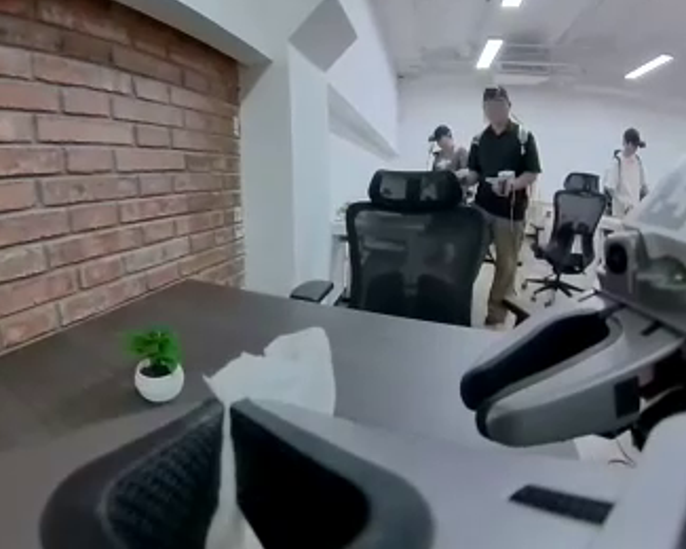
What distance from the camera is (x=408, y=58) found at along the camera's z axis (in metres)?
5.214

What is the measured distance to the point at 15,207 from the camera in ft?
1.057

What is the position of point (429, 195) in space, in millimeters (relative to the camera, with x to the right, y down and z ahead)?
(347, -302, 1286)

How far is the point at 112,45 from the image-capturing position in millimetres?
447

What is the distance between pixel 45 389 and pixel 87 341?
0.482 feet

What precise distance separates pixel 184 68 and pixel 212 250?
0.547 metres

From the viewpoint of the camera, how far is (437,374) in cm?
49.9

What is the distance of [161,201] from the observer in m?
0.674

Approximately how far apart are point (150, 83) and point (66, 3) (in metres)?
0.271

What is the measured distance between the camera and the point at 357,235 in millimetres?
1284

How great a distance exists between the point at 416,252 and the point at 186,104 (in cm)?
94.1

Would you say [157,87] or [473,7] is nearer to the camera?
[157,87]

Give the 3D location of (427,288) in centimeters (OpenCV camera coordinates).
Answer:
(30.8, 5.0, 122.4)

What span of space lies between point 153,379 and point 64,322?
1.031 ft

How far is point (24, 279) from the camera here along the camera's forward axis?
35.4 cm

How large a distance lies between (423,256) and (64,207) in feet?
3.758

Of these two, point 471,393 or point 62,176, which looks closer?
point 471,393

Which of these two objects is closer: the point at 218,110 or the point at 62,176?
the point at 62,176

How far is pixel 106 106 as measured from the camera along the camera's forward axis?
469mm

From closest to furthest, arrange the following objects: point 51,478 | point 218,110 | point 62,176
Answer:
point 51,478, point 62,176, point 218,110

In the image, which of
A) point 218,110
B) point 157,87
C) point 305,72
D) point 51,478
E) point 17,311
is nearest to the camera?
point 51,478

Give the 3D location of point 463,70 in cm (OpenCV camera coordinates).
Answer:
(239.2, -352.6, 536.1)

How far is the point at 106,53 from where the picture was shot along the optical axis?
1.440 feet
